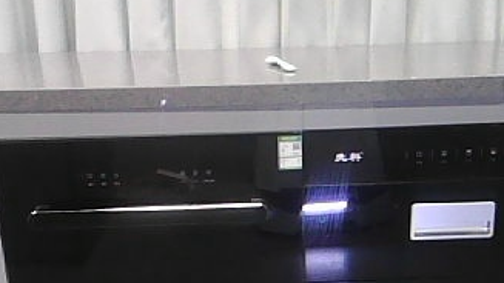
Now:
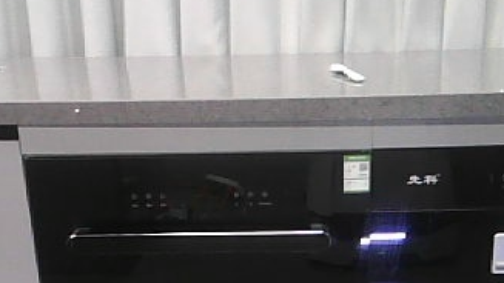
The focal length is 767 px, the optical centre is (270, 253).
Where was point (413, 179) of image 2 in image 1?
[340, 156]
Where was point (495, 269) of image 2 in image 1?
[413, 236]
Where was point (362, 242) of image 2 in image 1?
[299, 213]
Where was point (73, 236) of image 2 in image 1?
[34, 212]
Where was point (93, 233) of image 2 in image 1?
[53, 209]
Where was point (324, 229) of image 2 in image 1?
[263, 202]
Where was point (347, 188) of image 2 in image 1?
[282, 165]
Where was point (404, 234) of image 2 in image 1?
[333, 206]
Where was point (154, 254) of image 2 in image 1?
[110, 229]
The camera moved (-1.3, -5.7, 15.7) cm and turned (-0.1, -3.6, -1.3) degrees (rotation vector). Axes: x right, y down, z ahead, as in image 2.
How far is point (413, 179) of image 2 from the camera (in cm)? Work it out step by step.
Match in image 1: (340, 156)
Lens distortion: small
Without the rotation = (340, 156) rotated by (0.1, 3.6, 1.3) degrees = (391, 156)
Disparity in y = 156 - 179 = -23 px
Pixels from centre = 156 - 253 = -97 px
Depth = (focal length * move down - pixels from centre * move ahead) / disparity = (767 * (-5.7) - (-97) * 15.7) / (-23) = (-4371.9 - (-1522.9)) / (-23) = -2849 / (-23) = 123.9 cm
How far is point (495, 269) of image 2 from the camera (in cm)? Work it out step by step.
Match in image 1: (413, 236)
Lens distortion: small
Without the rotation = (413, 236) rotated by (0.1, 3.6, 1.3) degrees = (464, 238)
Disparity in x = 464 - 495 = -31 px
Pixels from centre = 464 - 270 = 194 px
Depth = (focal length * move right - pixels from centre * move ahead) / disparity = (767 * (-1.3) - 194 * 15.7) / (-31) = (-997.1 - 3045.8) / (-31) = -4042.9 / (-31) = 130.4 cm
